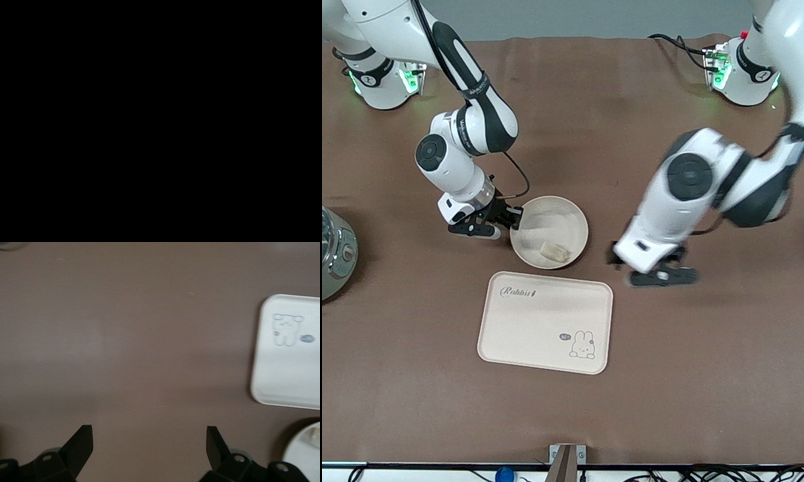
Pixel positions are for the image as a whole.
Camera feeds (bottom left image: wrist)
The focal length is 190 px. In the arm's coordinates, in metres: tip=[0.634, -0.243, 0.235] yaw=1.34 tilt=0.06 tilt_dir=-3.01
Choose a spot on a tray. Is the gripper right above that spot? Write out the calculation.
Tray: pixel (290, 362)
Spot straight below the gripper: (159, 389)
Gap right in the picture ≈ 0.270 m
Gap up in the picture ≈ 0.054 m
Picture right, in the arm's axes = (cos(yaw), sin(yaw)) = (cos(1.34), sin(1.34)) = (0.229, 0.973)
Picture up, in the arm's axes = (-sin(yaw), cos(yaw)) = (-0.973, 0.229)
Move = gap right * picture right + gap up * picture up = 0.270 * (0.229, 0.973) + 0.054 * (-0.973, 0.229) = (0.009, 0.275) m
Goal = tip + move = (0.634, -0.243) + (0.009, 0.275) = (0.643, 0.032) m
Distance to move = sqrt(0.009^2 + 0.275^2) = 0.275 m
Lined up (within 0.02 m)? 0.275 >= 0.02, so no
